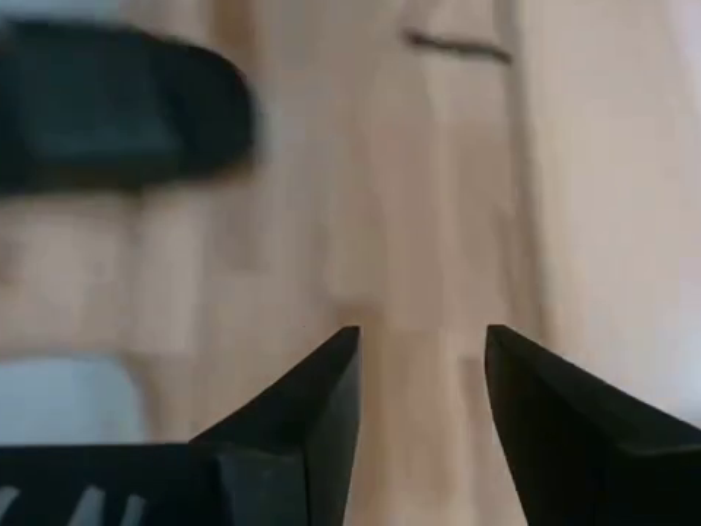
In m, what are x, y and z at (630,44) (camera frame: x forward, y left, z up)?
(0.238, -0.147, 0.115)

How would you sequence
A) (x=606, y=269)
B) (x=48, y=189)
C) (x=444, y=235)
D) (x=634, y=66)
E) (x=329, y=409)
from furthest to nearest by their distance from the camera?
1. (x=444, y=235)
2. (x=48, y=189)
3. (x=634, y=66)
4. (x=606, y=269)
5. (x=329, y=409)

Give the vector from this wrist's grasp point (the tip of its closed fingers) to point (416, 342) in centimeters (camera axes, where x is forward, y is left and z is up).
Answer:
(23.0, -3.0, -3.8)

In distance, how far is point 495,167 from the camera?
15.07 inches

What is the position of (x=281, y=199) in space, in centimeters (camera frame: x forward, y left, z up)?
(34.0, 4.8, 4.5)

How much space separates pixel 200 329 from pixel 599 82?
270 millimetres

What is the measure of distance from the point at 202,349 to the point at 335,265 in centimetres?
10.4

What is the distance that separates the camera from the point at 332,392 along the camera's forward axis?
0.072m

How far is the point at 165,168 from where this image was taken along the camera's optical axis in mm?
295

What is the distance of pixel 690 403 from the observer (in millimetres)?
198

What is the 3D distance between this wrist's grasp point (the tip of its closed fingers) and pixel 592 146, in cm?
16.5

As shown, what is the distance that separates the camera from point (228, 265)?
323 mm

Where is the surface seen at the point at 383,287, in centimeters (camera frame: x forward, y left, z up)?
(34.1, -2.4, -1.7)

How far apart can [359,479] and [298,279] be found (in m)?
0.139

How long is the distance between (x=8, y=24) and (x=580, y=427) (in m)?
0.334

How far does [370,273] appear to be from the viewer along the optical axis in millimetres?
341

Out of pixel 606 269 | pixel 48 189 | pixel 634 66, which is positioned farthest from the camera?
pixel 48 189

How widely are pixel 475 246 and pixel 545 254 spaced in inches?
6.45

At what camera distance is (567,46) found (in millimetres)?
229

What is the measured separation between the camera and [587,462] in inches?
2.39

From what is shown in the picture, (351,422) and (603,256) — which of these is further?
(603,256)

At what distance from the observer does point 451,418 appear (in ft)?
1.086

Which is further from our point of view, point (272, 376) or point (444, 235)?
point (444, 235)

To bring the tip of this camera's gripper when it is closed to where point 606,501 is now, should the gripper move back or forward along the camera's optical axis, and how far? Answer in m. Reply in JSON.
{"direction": "back", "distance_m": 0.052}

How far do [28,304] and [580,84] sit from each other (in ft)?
1.092

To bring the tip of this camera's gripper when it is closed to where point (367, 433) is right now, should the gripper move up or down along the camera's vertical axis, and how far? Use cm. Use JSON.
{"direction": "down", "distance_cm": 9.5}
